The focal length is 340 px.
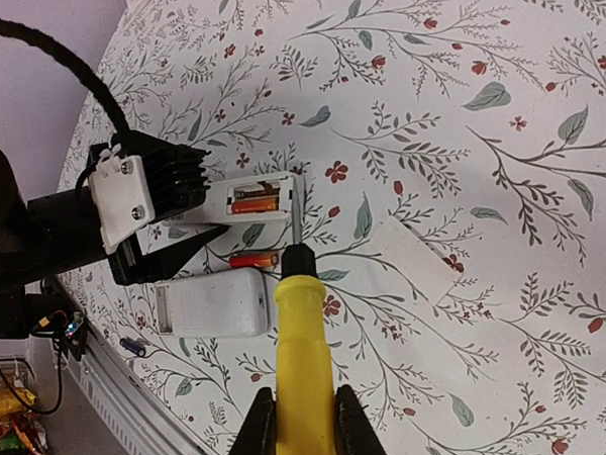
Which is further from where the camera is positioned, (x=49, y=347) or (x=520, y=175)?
(x=49, y=347)

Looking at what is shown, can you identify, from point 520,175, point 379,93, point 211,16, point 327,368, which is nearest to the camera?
point 327,368

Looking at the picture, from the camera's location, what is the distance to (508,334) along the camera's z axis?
175 millimetres

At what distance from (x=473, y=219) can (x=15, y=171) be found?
2.412 ft

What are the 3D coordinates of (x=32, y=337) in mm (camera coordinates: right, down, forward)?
(-584, 239, 563)

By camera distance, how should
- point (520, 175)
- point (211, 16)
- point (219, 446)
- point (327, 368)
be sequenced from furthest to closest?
point (211, 16)
point (219, 446)
point (520, 175)
point (327, 368)

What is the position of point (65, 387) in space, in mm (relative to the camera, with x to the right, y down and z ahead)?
(-412, 279, 456)

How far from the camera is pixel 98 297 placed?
40.6 centimetres

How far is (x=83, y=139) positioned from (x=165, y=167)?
0.481m

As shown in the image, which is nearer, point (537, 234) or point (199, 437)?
point (537, 234)

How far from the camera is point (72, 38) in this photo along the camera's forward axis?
0.504 metres

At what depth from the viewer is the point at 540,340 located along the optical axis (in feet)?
0.538

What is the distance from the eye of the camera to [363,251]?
231 millimetres

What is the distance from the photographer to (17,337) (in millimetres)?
372

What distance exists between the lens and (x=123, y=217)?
0.177 meters

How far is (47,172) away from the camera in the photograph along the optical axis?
1.836 ft

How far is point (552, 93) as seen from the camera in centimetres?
17.3

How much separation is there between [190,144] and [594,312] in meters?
0.372

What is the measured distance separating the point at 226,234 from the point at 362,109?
6.00 inches

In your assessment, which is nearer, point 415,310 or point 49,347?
point 415,310

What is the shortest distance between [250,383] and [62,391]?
1.515 ft

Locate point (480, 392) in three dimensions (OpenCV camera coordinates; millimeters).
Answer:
(110, 102, 178)

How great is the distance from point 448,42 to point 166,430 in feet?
1.478
